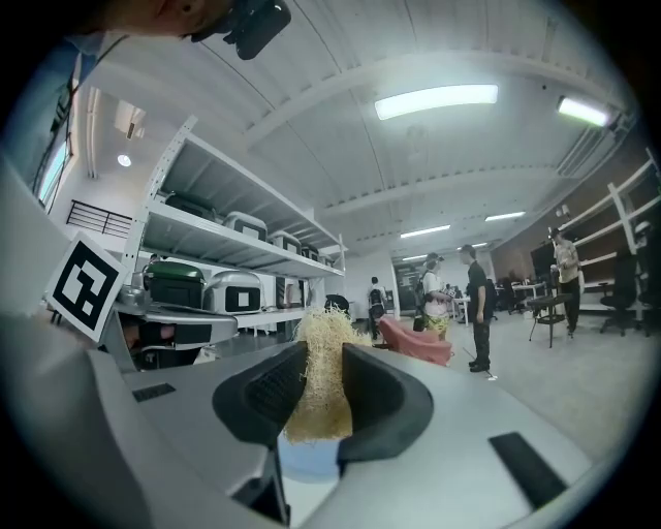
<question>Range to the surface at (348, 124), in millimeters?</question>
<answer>Approximately 1367mm.</answer>
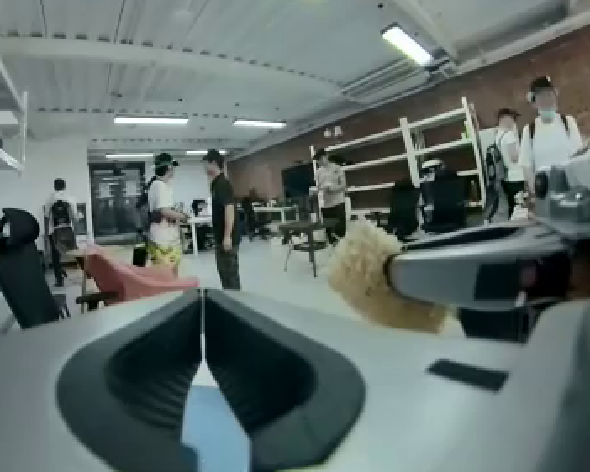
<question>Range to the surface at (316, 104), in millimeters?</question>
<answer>Approximately 4729mm.</answer>
